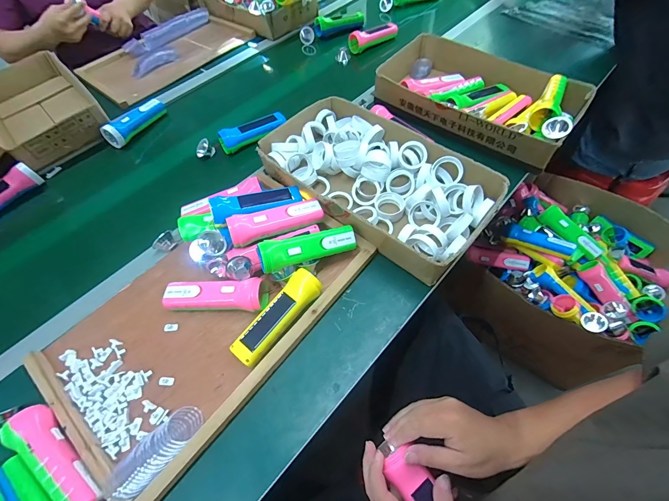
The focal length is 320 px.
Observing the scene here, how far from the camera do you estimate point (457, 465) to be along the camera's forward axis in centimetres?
33.9

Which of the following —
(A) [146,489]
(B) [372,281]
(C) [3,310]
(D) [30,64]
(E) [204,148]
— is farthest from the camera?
(D) [30,64]

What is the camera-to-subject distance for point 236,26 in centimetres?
103.2

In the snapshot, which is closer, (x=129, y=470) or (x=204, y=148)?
(x=129, y=470)

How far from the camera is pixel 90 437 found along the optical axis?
40.9 cm

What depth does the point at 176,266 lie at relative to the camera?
1.818ft

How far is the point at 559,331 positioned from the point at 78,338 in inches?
38.41

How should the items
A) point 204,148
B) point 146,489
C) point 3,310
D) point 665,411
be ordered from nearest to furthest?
point 665,411 < point 146,489 < point 204,148 < point 3,310

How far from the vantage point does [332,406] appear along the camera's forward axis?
43.0 cm

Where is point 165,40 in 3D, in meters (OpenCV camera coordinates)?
(-0.546, -0.682, 1.023)

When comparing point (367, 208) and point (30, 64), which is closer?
point (367, 208)

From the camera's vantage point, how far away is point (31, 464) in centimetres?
37.3

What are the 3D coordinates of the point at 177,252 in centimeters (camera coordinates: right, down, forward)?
(-28.2, 0.4, 56.8)

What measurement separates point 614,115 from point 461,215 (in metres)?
0.646

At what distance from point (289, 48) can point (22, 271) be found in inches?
37.55

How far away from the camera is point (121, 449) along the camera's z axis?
0.405 m

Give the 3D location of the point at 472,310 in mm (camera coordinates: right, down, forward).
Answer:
(412, 179, 945)

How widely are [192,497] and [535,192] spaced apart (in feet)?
3.456

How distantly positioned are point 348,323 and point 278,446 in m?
0.189

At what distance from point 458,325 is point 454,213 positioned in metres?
0.205

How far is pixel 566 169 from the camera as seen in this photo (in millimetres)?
1029

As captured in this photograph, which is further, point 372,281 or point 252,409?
point 372,281

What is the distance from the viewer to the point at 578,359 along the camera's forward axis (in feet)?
2.740
